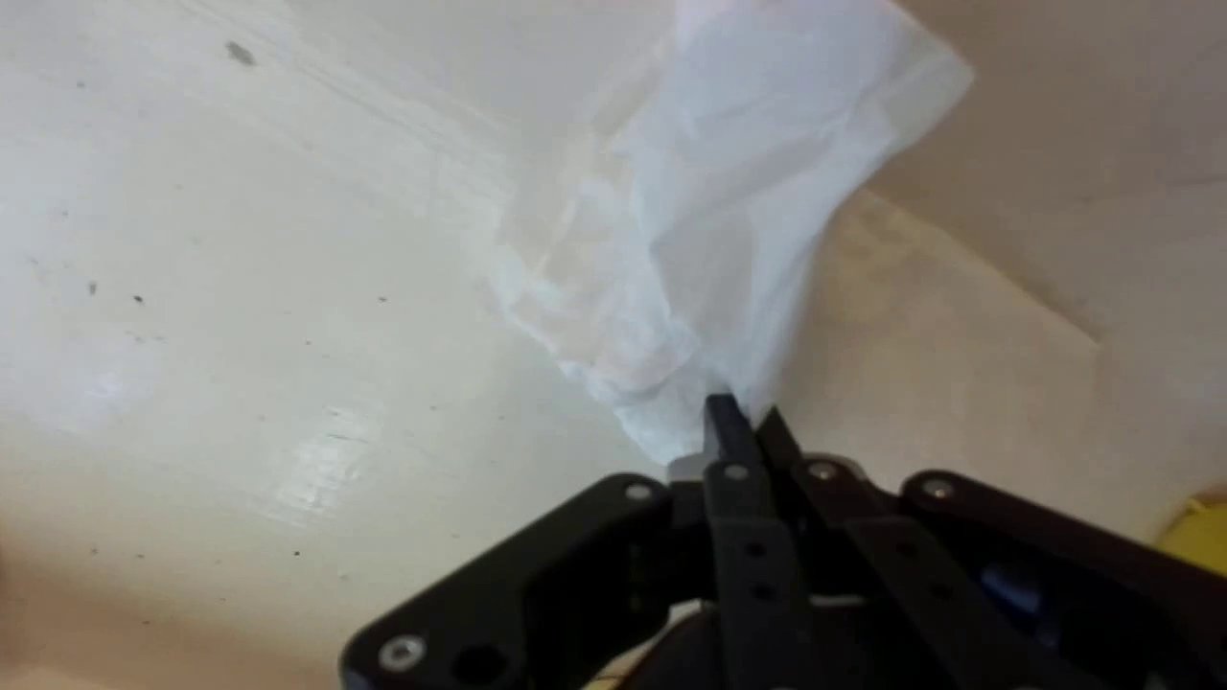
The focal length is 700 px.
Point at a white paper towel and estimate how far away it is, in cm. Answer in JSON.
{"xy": [662, 228], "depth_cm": 15.3}
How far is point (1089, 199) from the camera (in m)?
0.18
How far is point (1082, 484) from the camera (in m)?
0.22
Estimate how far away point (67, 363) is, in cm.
18.9
